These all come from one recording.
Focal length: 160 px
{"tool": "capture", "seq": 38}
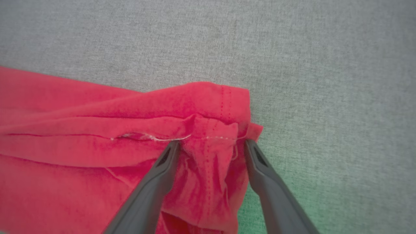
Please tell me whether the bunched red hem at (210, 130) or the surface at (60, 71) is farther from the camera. the surface at (60, 71)
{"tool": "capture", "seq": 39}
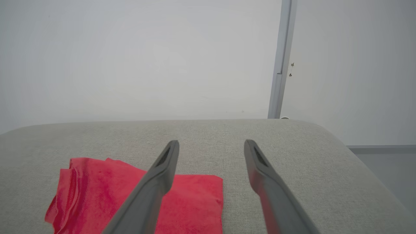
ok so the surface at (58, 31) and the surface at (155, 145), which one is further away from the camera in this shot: the surface at (58, 31)
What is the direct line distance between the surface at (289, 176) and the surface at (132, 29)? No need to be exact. 618 mm
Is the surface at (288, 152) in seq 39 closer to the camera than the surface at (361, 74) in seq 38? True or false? false
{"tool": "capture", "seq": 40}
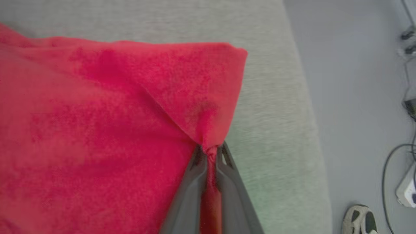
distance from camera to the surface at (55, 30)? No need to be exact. 120 mm
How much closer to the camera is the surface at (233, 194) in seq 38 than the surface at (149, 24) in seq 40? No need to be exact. 41 mm
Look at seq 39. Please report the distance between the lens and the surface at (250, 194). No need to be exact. 243 mm
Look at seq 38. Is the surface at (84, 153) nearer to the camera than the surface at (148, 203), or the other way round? the surface at (148, 203)
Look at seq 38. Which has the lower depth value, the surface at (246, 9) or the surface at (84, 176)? the surface at (84, 176)
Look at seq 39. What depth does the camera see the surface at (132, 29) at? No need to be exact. 535 mm
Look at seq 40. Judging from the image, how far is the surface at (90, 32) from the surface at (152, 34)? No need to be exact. 48 mm
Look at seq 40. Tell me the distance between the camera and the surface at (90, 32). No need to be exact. 124 mm
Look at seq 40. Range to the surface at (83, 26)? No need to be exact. 124 mm
